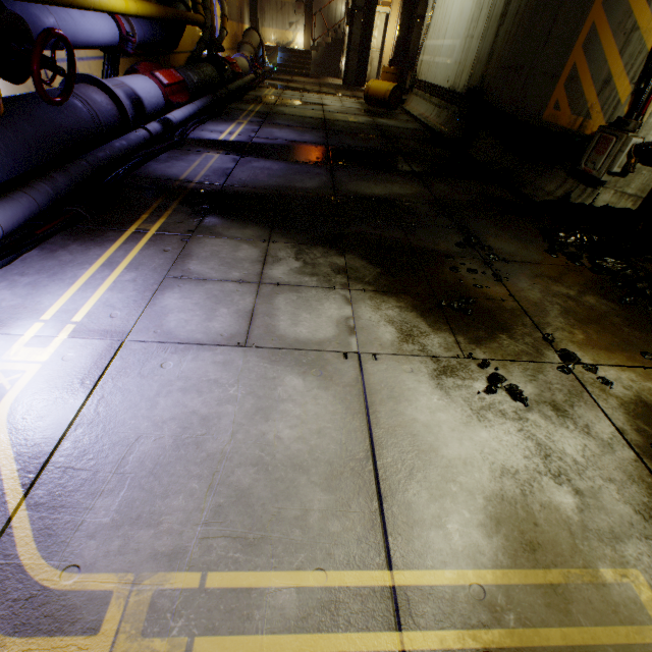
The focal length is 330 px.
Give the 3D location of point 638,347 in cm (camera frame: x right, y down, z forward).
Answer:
(245, 17, 256)

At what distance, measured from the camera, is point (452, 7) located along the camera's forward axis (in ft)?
32.0

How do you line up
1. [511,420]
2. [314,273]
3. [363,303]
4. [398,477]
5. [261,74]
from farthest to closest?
[261,74]
[314,273]
[363,303]
[511,420]
[398,477]

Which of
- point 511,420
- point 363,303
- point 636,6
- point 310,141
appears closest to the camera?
point 511,420

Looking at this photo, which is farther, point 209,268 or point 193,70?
point 193,70

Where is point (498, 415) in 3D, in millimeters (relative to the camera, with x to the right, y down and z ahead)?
(1019, 526, 1923)

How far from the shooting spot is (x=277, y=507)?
1419 mm

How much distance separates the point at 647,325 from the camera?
2818 millimetres

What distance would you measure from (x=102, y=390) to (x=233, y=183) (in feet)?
11.4

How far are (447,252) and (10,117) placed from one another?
4579 mm

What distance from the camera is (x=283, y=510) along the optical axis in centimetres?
141

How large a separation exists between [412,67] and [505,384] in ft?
64.5

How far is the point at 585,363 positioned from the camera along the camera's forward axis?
2357mm

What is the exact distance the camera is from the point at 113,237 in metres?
3.01

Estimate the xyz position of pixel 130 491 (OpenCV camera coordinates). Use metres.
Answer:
(-0.84, 0.72, 1.41)

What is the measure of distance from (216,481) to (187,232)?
2547 mm

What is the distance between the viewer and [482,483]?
5.24 ft

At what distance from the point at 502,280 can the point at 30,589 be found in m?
3.66

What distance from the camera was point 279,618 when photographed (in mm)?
1148

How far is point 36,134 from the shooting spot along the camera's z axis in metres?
3.38

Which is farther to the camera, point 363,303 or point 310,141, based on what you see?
point 310,141

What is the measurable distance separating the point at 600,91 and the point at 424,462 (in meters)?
6.03

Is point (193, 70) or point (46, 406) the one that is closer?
point (46, 406)
